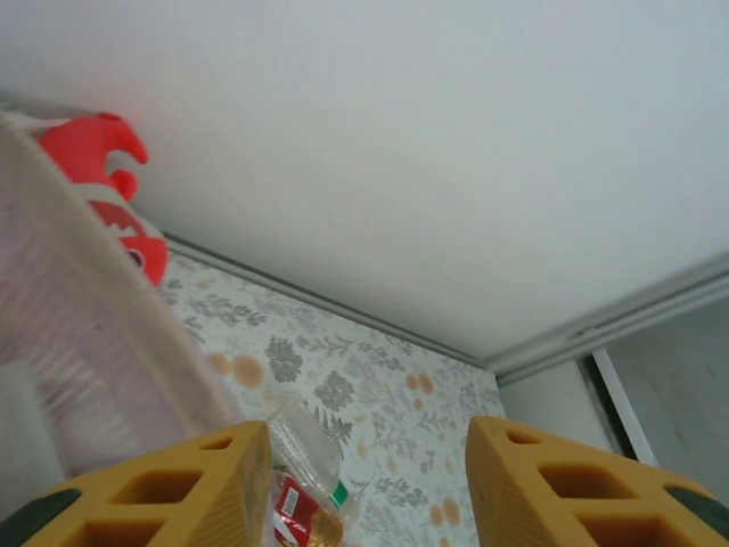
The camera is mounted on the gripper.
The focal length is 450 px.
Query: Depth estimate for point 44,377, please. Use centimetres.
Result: 18
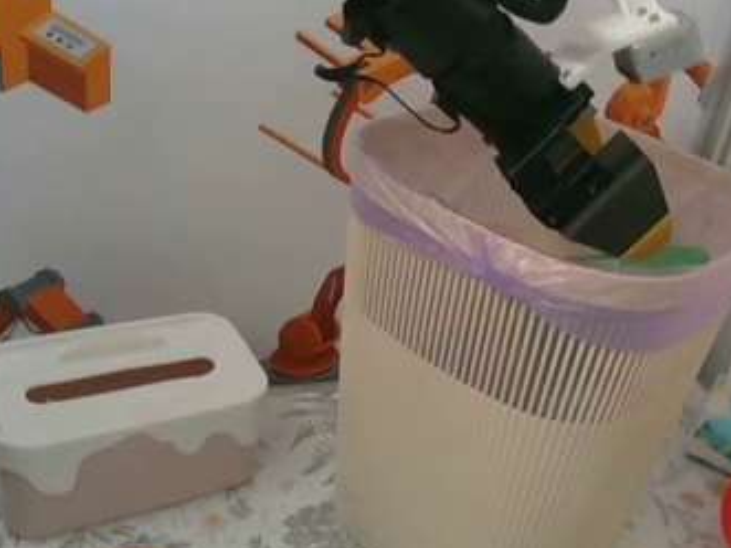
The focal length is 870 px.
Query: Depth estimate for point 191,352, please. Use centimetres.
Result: 69
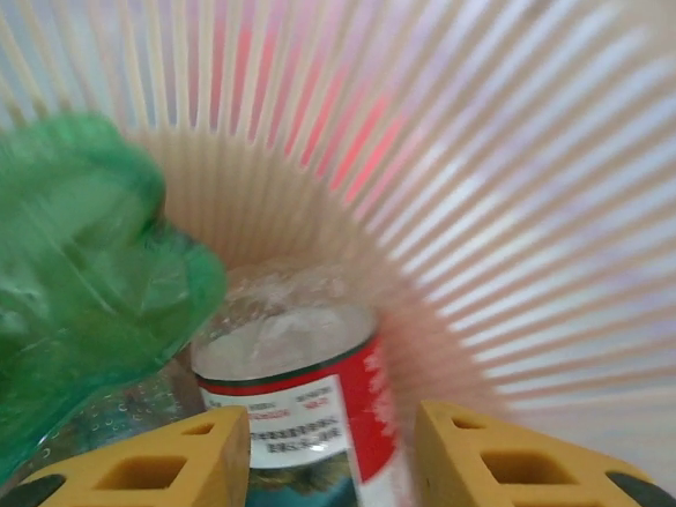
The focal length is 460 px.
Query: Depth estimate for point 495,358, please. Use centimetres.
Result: 12
